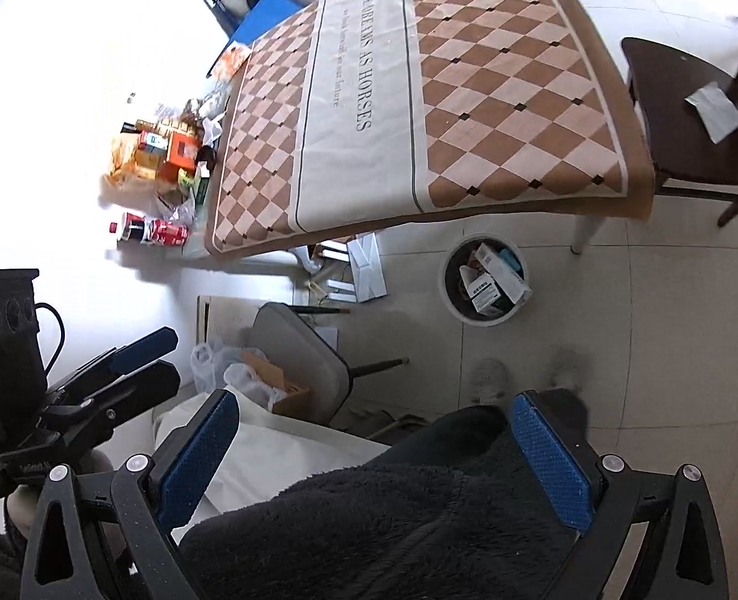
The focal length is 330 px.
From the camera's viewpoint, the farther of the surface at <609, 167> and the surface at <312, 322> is the surface at <312, 322>.
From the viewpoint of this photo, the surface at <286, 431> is 30.0 inches away.
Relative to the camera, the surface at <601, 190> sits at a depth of 12.5 inches.
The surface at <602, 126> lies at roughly 11.7 inches from the camera.
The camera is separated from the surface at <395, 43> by 18.6 inches.
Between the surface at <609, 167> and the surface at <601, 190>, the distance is 1.3 inches.
